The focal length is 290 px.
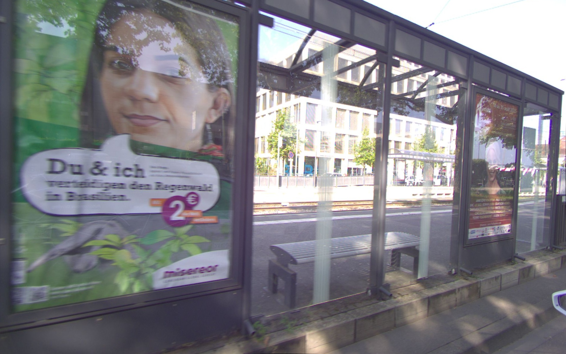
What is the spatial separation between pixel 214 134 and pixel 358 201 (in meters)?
12.9

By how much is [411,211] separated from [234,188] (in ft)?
24.7

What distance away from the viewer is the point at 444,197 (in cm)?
1943

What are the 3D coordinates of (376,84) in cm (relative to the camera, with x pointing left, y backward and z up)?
(-82, -264, 83)

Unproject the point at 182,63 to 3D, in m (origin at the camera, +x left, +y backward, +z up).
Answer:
(0.63, -1.80, 0.69)

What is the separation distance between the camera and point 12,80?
144 centimetres

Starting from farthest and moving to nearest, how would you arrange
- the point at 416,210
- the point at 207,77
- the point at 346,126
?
the point at 346,126 > the point at 416,210 > the point at 207,77

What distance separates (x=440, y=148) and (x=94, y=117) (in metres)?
49.7

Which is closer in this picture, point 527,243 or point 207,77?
point 207,77

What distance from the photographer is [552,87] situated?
4.65 meters

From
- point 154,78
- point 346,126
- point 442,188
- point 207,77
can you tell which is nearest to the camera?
point 154,78

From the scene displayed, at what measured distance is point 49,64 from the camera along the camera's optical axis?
57.8 inches

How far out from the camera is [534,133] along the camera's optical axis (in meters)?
4.47

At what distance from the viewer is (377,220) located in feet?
8.84

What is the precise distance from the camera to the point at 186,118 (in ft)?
6.18

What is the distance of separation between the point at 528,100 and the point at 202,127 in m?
4.92

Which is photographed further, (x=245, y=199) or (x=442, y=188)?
(x=442, y=188)

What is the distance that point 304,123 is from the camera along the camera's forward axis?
1644 inches

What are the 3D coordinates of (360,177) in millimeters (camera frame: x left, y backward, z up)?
(-6048, -23352, 165)

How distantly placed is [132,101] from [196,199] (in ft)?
2.22

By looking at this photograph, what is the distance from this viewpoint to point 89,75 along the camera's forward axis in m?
1.56

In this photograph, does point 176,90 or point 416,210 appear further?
point 416,210

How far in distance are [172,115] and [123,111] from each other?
0.88 feet
